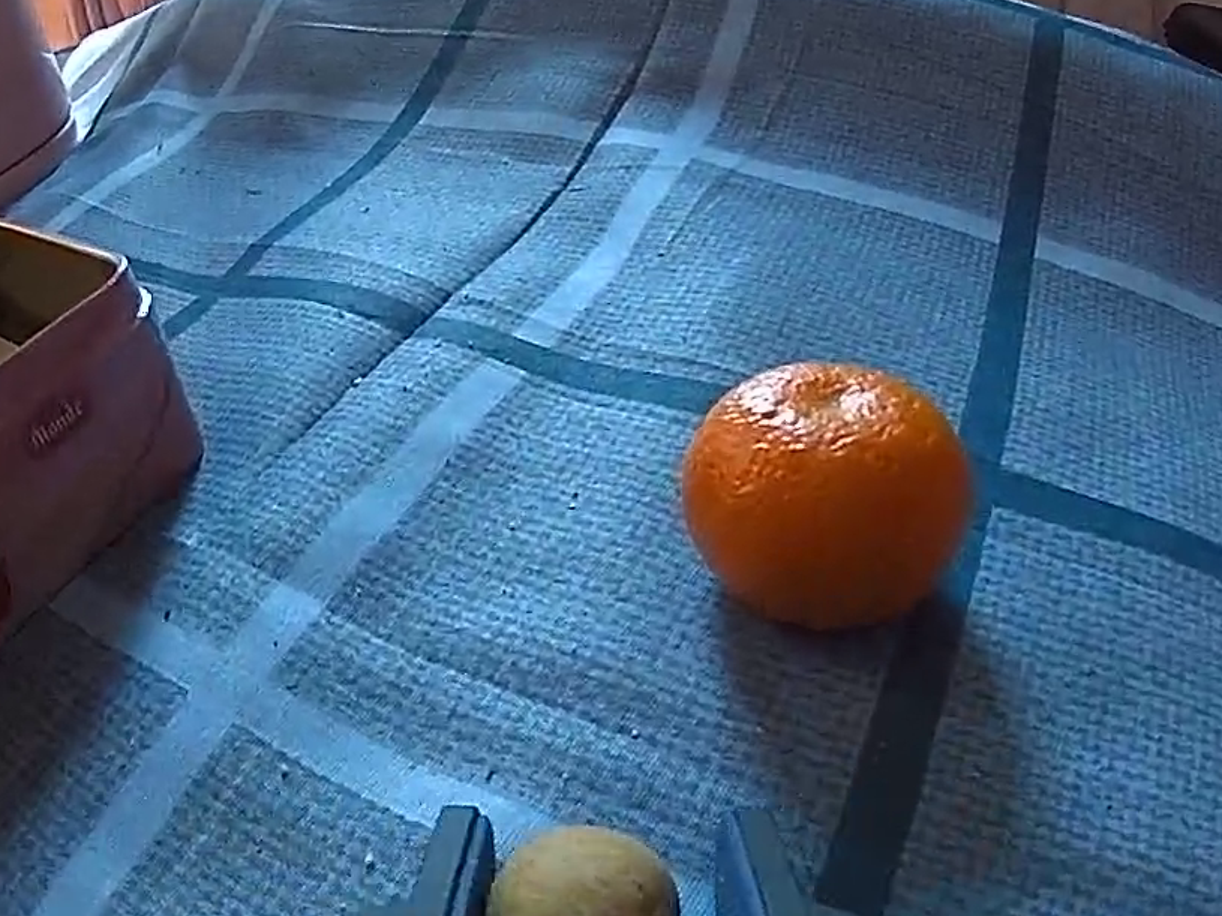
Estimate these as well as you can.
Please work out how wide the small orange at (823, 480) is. 1.8 inches
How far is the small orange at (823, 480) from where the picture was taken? 5.3 inches
